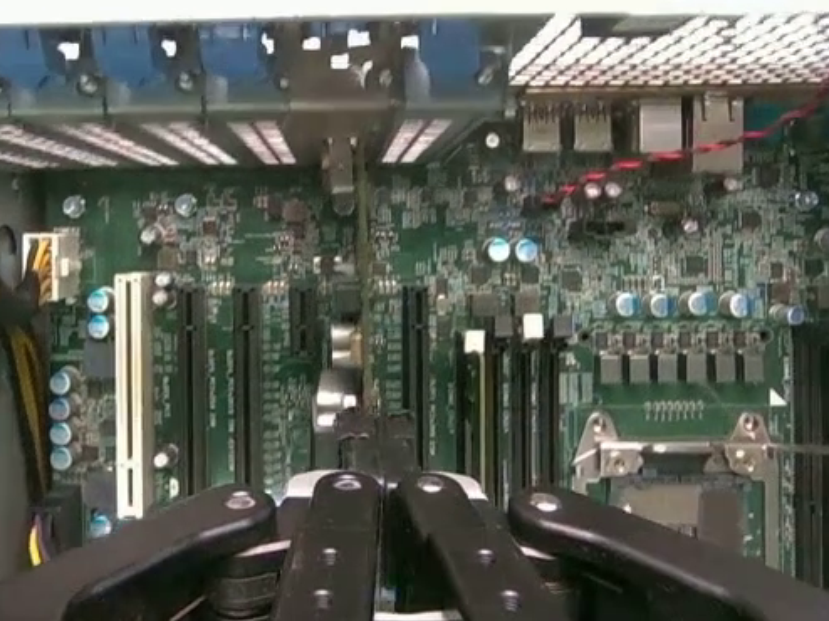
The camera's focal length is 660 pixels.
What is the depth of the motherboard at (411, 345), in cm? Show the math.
Physical size ≈ 28.0 cm
Edge pixels: (51, 339), (820, 353)
Apparent size = √((820 − 51)² + (353 − 339)²) = 769 px
Depth = focal length × physical size / apparent size = 660 × 28.0 / 769 = 24.0 cm
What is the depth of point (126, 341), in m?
0.231
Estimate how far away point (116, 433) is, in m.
0.242
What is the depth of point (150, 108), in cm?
13.7
